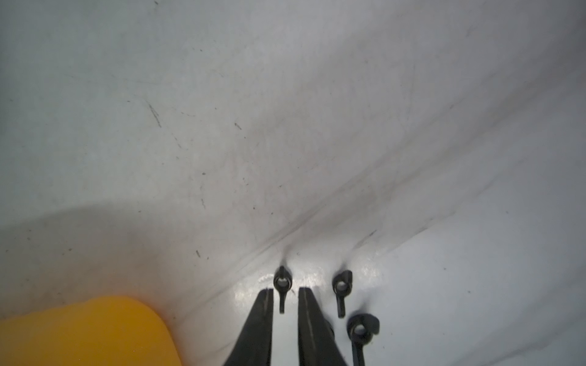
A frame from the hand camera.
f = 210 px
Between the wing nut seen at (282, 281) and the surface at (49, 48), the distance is 19 centimetres.
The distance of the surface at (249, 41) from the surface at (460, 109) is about 12 centimetres.
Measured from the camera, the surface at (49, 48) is 12 centimetres away.
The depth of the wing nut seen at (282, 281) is 13 centimetres.
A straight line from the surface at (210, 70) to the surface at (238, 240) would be 10 centimetres long.
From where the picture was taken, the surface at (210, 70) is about 12 centimetres away.
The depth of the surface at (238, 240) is 13 centimetres.
